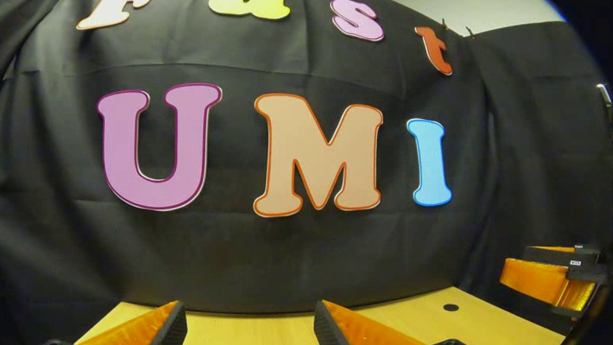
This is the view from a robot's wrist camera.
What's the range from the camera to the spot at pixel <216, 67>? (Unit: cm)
50.8
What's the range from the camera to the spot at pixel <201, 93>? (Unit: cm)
49.5
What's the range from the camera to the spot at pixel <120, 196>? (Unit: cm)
44.5
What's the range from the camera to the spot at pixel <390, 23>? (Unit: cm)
70.7
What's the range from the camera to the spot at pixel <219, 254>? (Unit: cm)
52.2
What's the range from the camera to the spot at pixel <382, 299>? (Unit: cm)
64.9
